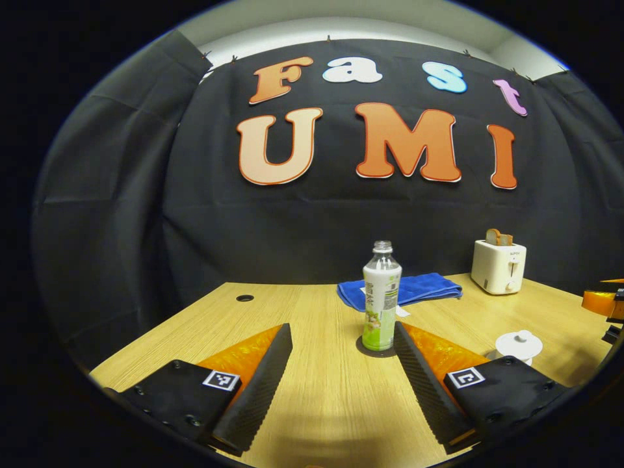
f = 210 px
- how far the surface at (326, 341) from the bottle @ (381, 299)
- The distance is about 17.2 cm.
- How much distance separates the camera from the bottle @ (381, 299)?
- Somewhere near 30.3 cm.
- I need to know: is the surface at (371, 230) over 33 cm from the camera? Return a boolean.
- True
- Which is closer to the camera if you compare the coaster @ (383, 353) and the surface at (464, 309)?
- That's the coaster @ (383, 353).
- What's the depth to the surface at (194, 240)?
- 80.1 cm, roughly.
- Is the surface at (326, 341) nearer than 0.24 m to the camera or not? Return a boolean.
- False
